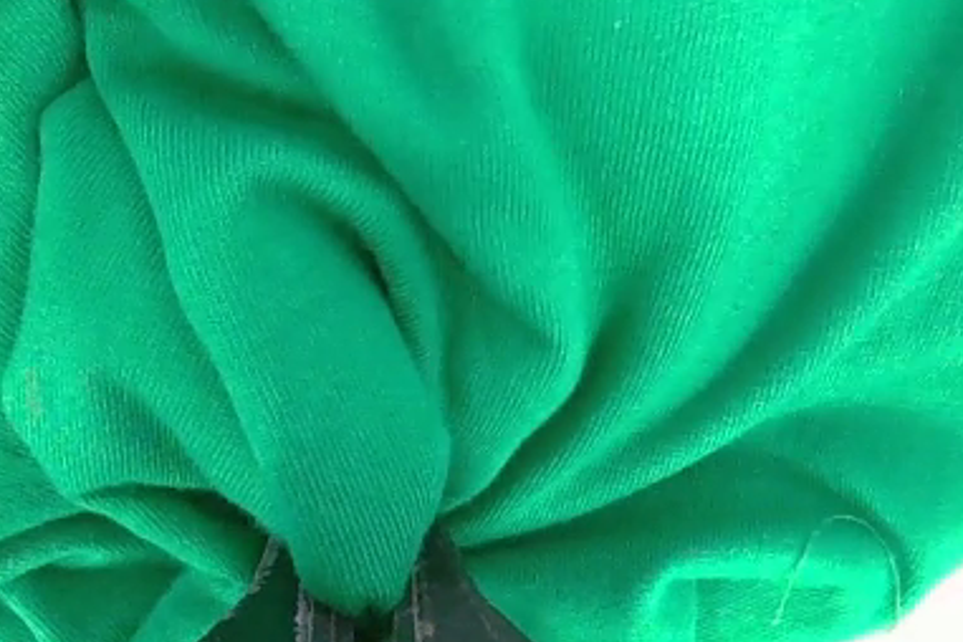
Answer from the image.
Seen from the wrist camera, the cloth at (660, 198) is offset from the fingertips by 3.8 cm right.
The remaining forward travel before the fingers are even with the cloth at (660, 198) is 2.1 cm.
